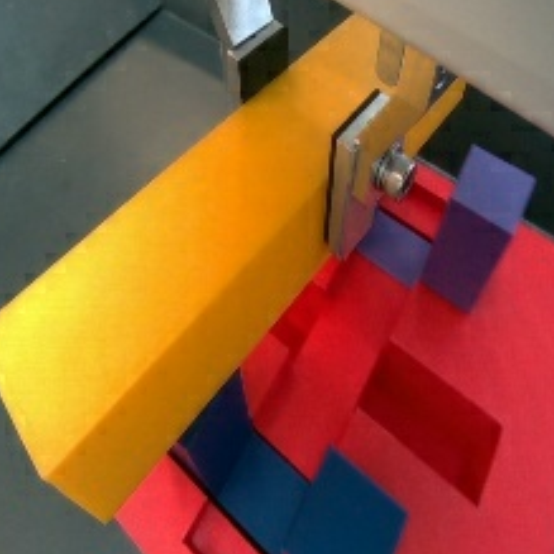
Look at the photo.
Hey, which is nearer the camera, the spot at pixel <155, 481> or the spot at pixel <61, 289>?
[a] the spot at pixel <61, 289>
[b] the spot at pixel <155, 481>
[a]
The spot at pixel <411, 380> is how far from the camera?
[a] 22 cm
[b] 31 cm
[a]
If I drew a straight line from the spot at pixel <61, 289> to the spot at pixel <223, 251>, how long would it be?
[a] 1 cm
[b] 2 cm
[c] 4 cm
[c]
Estimate the true distance between the spot at pixel <112, 261> and the spot at pixel <342, 188>.
[a] 3 cm
[b] 13 cm
[c] 6 cm
[c]
How far from the camera would you say the spot at pixel <112, 261> is?
[a] 7 cm
[b] 4 cm
[c] 10 cm
[c]
the camera and the spot at pixel <79, 484> more than 21 cm apart?
[a] Yes
[b] No
[b]
i need the depth for the spot at pixel <342, 188>
[a] 18 cm
[b] 7 cm
[c] 11 cm
[c]
Guess how far the spot at pixel <223, 251> is from the lens.
[a] 6 cm
[b] 10 cm
[c] 19 cm
[d] 36 cm
[b]
